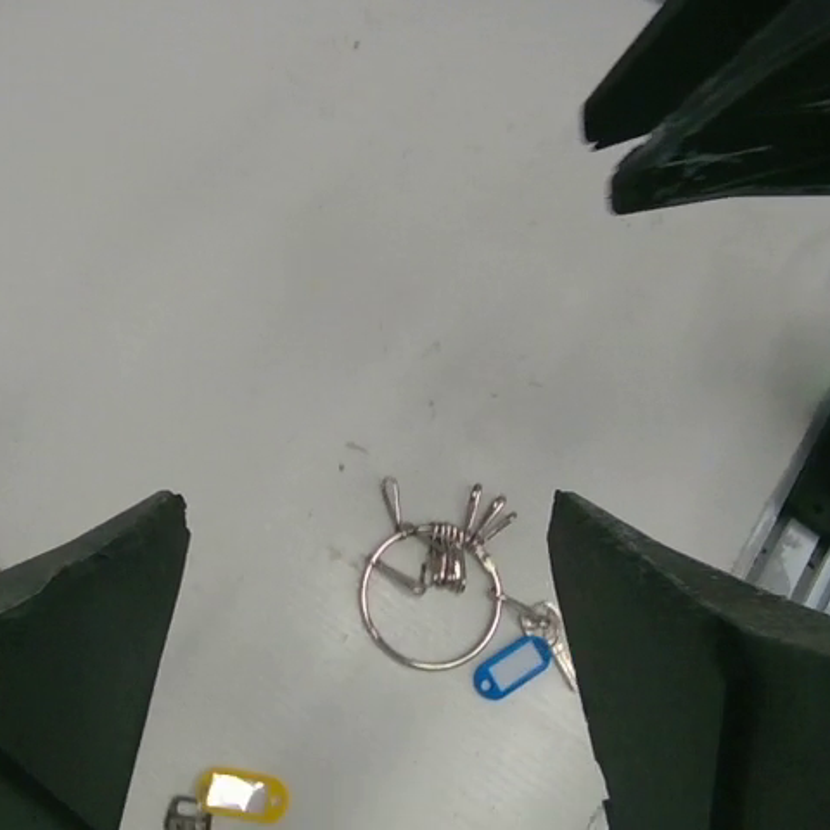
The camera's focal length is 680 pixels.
If the photo were rotated 180 degrees, which side would the yellow-tagged key seen at (236,794) end up on, left or right?
Answer: right
If you scanned the image starting at its right edge, which would you reach last, the yellow-tagged key seen at (236,794) or the blue key seen at (512,666)?
Answer: the yellow-tagged key
Sorting by position in the frame with the highest in the image listed first, which of the yellow-tagged key seen at (236,794) or the blue key seen at (512,666) comes first?
Answer: the blue key
